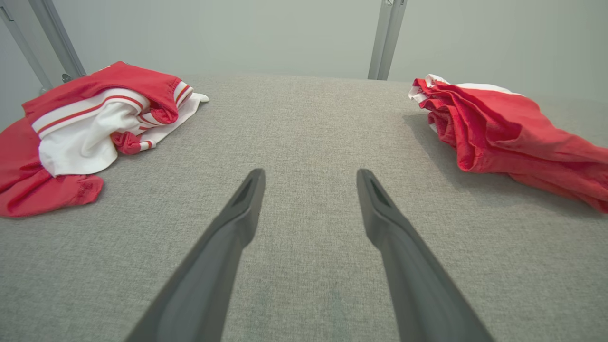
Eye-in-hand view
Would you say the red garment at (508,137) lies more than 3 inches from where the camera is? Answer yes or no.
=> yes
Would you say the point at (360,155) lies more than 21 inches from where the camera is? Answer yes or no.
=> no
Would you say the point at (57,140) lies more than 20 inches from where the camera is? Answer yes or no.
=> no
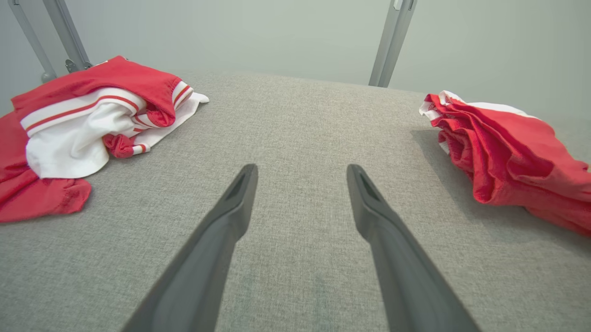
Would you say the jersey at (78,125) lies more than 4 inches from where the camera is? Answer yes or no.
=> yes
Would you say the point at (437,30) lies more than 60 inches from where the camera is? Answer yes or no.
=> no
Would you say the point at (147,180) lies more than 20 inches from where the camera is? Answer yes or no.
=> no
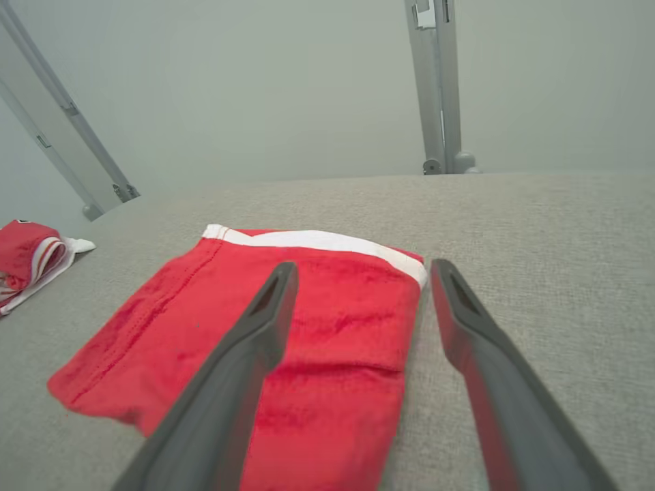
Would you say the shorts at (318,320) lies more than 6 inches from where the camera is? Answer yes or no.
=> yes
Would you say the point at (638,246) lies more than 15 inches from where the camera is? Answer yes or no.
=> no
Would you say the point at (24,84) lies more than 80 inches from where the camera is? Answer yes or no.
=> no
